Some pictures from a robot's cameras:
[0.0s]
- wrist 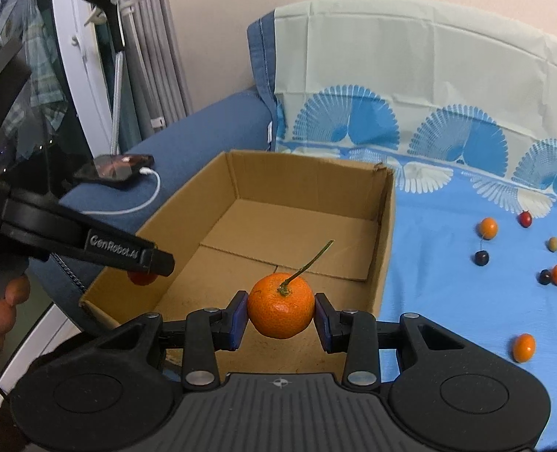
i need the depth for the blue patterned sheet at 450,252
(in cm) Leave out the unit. 39
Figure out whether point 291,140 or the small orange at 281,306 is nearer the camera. small orange at 281,306
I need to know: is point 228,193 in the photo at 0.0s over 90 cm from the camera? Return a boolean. false
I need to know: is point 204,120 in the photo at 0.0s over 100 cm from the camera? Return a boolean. false
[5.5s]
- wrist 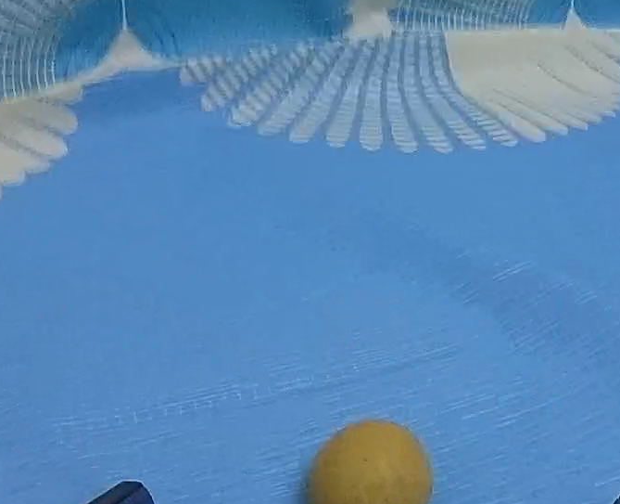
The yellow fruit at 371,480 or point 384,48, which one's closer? yellow fruit at 371,480
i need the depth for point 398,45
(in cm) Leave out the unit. 37
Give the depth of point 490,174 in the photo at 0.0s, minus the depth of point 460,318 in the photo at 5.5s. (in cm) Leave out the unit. 33
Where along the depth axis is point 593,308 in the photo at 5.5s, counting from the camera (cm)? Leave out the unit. 20
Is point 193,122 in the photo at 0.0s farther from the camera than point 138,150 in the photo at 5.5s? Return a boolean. true
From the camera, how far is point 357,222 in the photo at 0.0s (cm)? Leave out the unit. 43
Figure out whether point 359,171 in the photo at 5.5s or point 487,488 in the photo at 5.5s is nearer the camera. point 487,488 in the photo at 5.5s
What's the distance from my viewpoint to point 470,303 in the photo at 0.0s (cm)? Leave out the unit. 31
